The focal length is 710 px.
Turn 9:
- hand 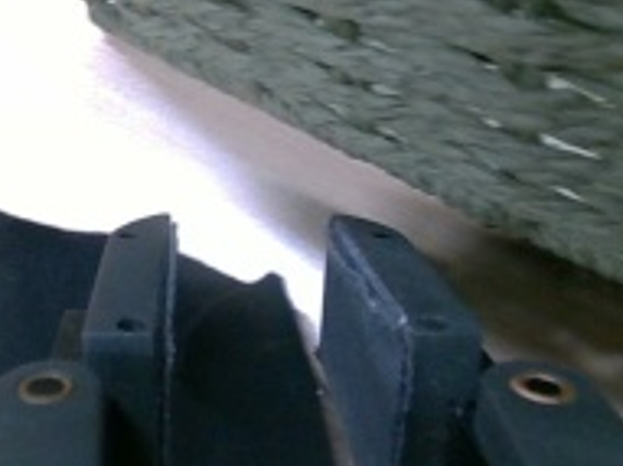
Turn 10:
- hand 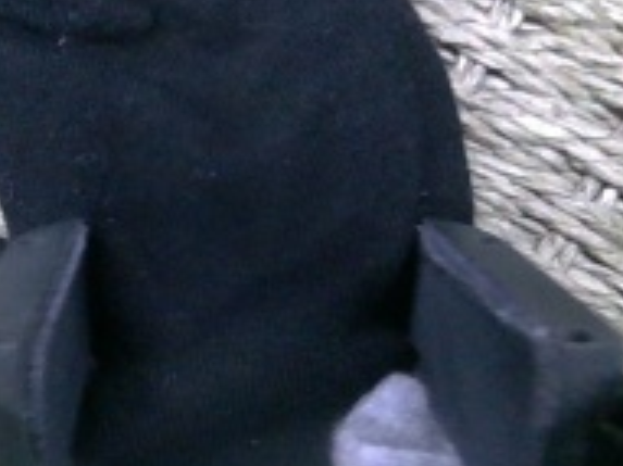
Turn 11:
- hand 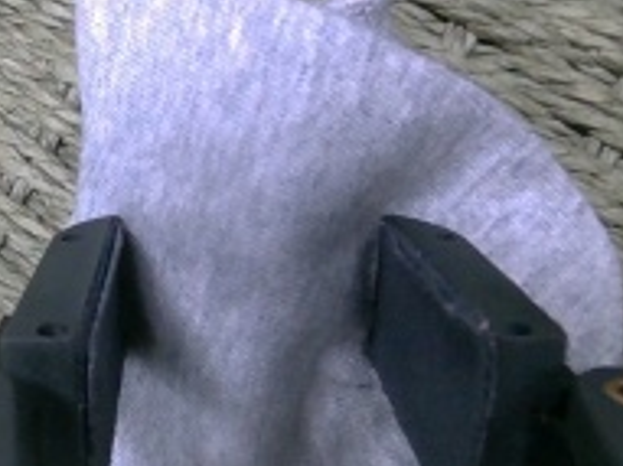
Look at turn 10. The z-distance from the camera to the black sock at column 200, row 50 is 92mm.
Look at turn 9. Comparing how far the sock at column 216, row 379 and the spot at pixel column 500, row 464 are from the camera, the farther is the sock at column 216, row 379.
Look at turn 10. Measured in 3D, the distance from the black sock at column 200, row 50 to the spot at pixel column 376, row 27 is 23mm.
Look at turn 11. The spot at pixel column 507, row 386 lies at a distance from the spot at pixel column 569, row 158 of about 51mm.
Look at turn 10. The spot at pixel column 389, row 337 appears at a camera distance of 97mm.
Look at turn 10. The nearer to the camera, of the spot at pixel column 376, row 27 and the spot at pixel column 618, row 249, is the spot at pixel column 376, row 27.
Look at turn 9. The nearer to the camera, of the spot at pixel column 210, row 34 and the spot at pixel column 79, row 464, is the spot at pixel column 79, row 464.
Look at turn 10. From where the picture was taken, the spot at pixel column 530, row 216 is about 117mm away.
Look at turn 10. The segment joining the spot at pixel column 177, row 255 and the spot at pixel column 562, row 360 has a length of 47mm.
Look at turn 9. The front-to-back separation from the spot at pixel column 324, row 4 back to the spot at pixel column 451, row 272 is 24mm.
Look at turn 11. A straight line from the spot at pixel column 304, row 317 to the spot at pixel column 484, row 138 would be 32mm long.
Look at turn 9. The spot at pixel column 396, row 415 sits 76mm from the camera.
